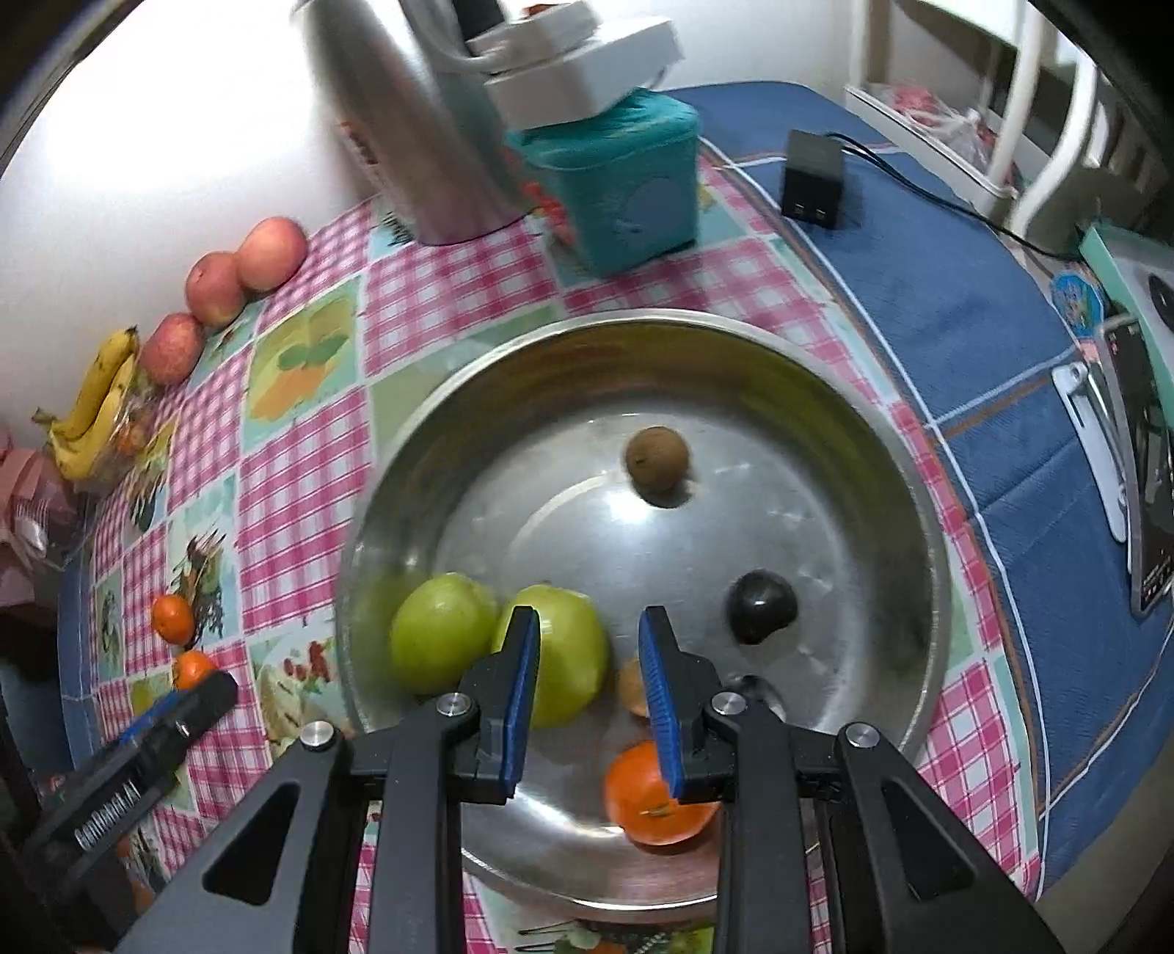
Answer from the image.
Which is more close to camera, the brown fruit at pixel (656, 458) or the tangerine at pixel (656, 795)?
The tangerine, by the look of it.
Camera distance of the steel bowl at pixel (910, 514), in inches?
Roughly 5.0 inches from the viewpoint.
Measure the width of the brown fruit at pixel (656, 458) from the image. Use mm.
Approximately 24 millimeters.
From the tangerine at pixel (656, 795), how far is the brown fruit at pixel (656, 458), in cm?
roughly 11.6 centimeters
